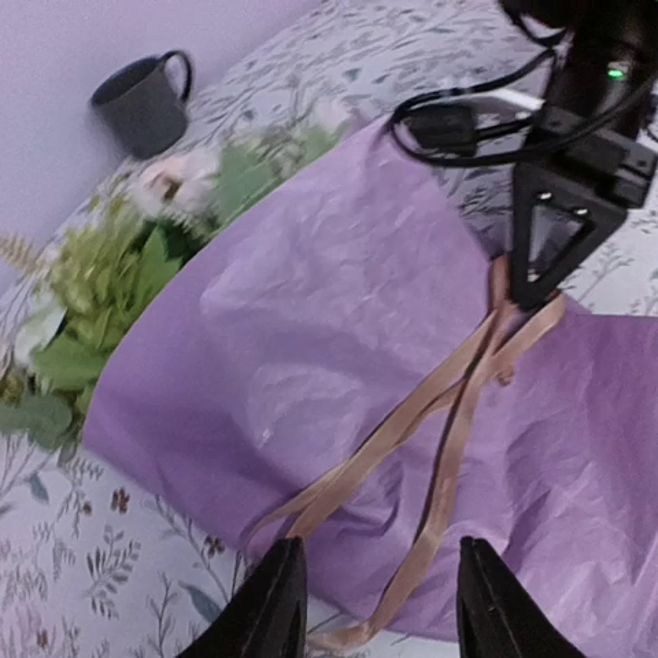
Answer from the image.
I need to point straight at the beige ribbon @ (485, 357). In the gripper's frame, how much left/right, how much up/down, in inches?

2.2 in right and 1.3 in down

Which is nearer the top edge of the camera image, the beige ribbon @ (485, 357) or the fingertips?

the beige ribbon @ (485, 357)

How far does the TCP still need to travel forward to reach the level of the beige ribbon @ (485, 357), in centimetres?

roughly 14.7 cm

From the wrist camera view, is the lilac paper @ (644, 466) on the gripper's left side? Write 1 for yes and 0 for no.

0

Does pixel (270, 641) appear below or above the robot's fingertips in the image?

below

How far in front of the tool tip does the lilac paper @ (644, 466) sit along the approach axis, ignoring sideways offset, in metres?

roughly 0.063 m

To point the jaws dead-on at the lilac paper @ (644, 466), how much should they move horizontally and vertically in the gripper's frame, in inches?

4.3 in right and 1.5 in down

